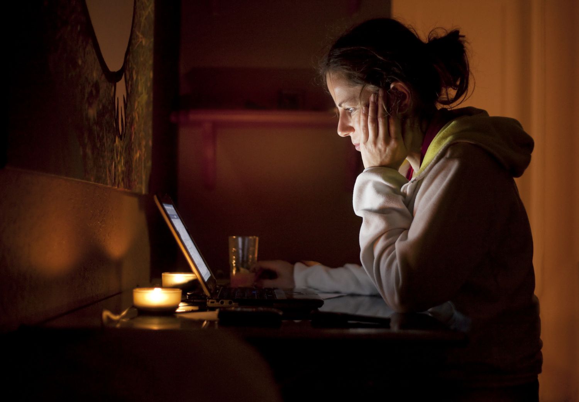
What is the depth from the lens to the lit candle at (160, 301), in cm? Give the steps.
Opposite edges: (133, 299), (181, 299)
Physical span across the line of sight ≈ 9.1 cm
Apparent span = 181 − 133 = 48 px
Focal length ≈ 440 px
Depth = focal length × physical span ÷ apparent span = 440 × 9.1 ÷ 48 = 83.4 cm
